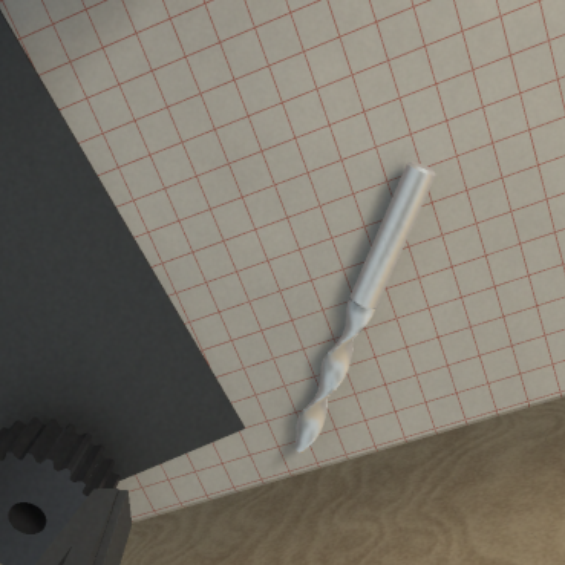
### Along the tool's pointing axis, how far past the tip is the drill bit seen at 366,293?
around 2.7 inches

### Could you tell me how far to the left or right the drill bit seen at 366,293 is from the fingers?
0.3 inches right

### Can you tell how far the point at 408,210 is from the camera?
around 7.2 inches

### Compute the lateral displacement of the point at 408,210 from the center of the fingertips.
0.6 inches right

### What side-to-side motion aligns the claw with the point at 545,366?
2.2 inches right

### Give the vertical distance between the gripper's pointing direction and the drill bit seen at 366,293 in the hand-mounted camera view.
0.5 inches up

